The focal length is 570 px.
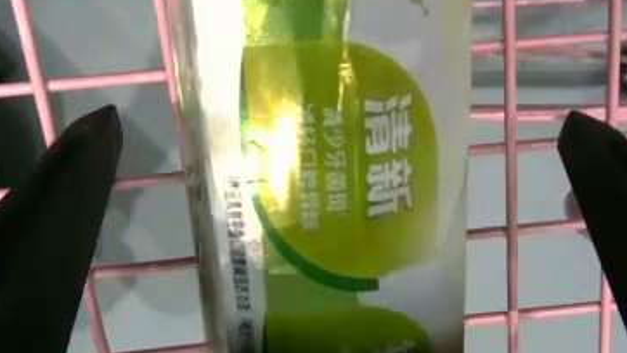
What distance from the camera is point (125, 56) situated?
0.702m

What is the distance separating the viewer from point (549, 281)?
80.3 centimetres

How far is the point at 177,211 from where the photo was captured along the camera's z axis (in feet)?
2.414

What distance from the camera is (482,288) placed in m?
0.798

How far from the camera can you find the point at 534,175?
2.521ft

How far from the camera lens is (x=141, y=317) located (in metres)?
0.772

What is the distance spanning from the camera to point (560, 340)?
83.9cm

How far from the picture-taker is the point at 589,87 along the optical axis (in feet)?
2.278
